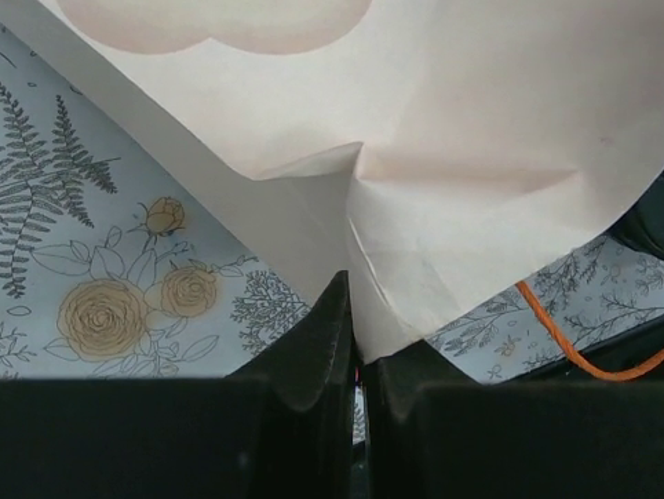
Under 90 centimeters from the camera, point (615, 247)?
yes
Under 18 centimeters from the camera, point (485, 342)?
no
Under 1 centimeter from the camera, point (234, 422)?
no
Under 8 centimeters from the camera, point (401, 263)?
no
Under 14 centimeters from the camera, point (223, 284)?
no
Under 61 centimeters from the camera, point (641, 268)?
yes
